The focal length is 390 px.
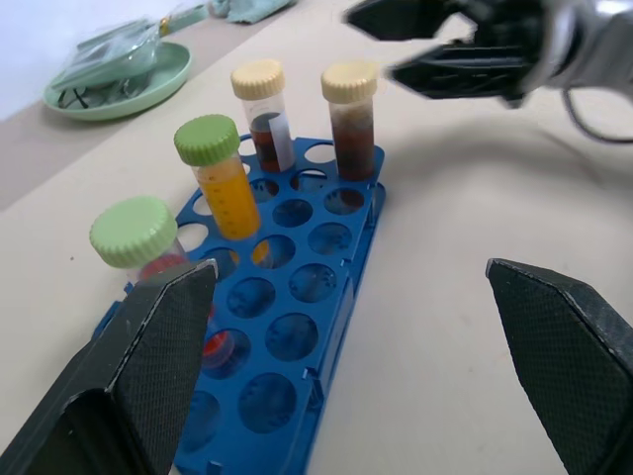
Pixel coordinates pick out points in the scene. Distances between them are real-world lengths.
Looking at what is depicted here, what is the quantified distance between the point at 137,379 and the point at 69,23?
2.280 feet

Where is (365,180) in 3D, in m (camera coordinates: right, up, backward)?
(0.035, 0.041, -0.273)

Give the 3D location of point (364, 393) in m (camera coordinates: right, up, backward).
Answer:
(0.027, -0.086, -0.216)

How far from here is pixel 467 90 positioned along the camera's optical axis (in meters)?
0.232

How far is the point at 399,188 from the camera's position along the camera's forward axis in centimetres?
32.5

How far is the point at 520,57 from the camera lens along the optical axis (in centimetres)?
22.9

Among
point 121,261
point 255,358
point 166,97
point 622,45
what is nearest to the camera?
point 121,261

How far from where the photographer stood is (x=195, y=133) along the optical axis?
0.207m

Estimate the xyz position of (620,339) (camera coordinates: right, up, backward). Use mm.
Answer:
(49, -16, -62)

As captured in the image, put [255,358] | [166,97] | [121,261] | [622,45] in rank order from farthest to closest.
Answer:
[166,97], [622,45], [255,358], [121,261]

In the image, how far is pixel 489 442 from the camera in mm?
190

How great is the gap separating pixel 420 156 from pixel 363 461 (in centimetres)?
25.3

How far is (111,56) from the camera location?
0.474m

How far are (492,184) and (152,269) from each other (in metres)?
0.265

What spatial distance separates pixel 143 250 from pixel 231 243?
90 mm

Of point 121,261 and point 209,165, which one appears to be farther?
point 209,165

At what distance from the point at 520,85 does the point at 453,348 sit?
16.8 cm

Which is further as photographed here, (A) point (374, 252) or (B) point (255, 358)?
(A) point (374, 252)

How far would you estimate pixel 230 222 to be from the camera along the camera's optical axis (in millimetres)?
239

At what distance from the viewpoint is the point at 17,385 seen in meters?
0.250

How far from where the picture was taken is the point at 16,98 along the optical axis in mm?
538

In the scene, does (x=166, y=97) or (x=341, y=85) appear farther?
(x=166, y=97)

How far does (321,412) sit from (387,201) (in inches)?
6.87
